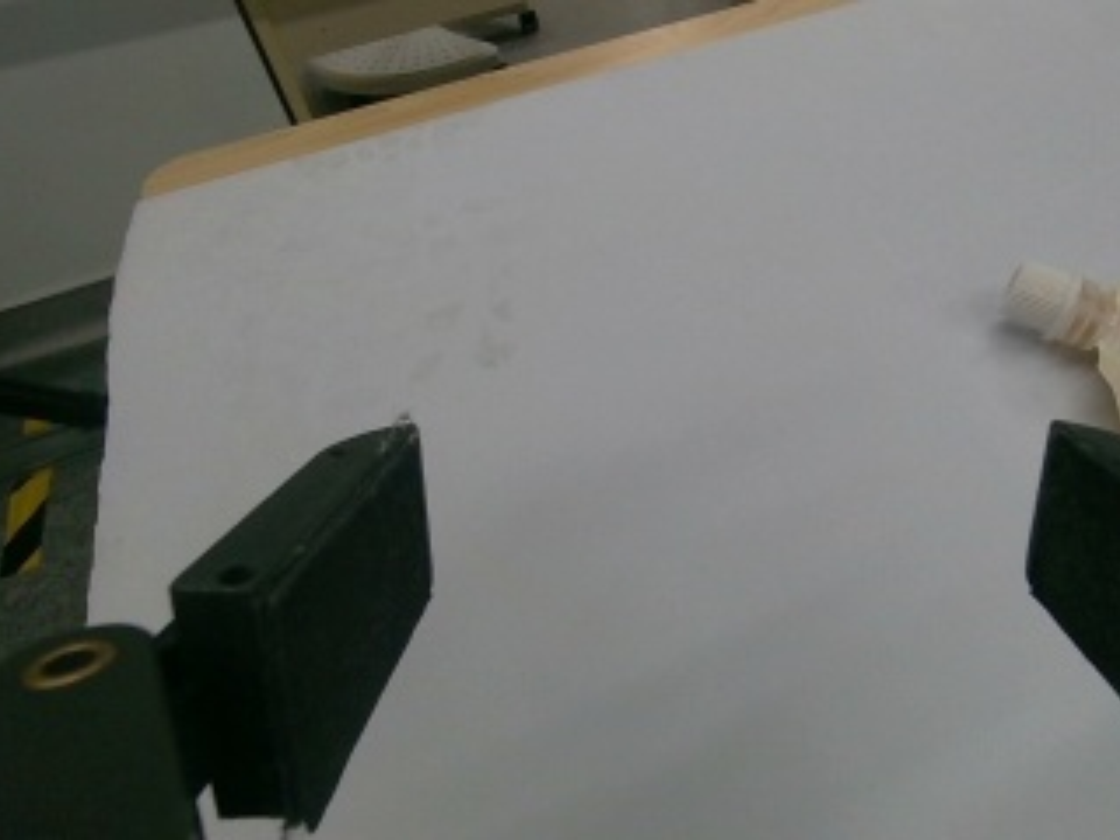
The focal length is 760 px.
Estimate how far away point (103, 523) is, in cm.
20.9
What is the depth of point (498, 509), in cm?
20.1
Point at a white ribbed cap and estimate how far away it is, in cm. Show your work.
Location: (1041, 306)
Edge pixels: (1035, 328), (1051, 267)
Span in pixels = √((1051 − 1035)² + (328 − 267)²) = 63 px
Actual span ≈ 1.8 cm
Depth = focal length × actual span ÷ span in pixels = 760 × 1.8 ÷ 63 = 21.7 cm
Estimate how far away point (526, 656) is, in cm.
17.2
